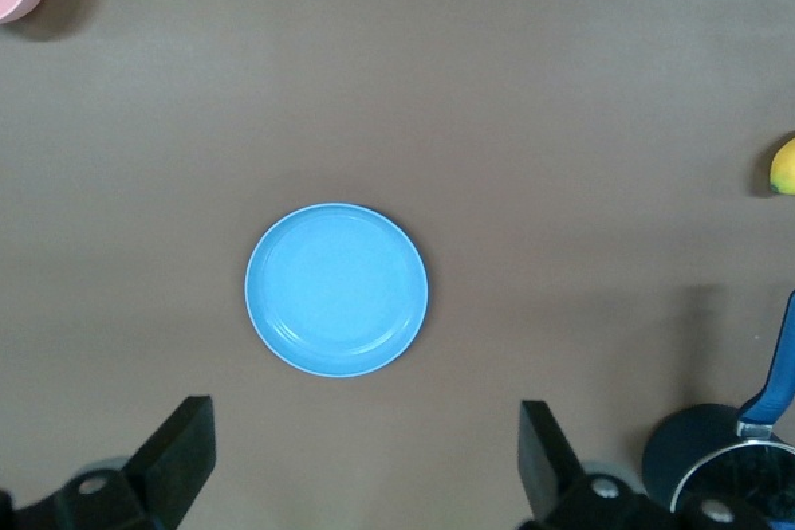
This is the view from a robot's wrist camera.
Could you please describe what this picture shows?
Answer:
A blue plate lies on a plain grey-brown surface, with a dark pot with a blue handle at the lower right, a yellow object partly in view at the right edge, a bit of something pink in the top left corner, and two black gripper fingers at the bottom.
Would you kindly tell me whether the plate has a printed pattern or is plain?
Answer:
The plate is plain, with no printed pattern.
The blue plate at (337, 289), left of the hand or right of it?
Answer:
Left.
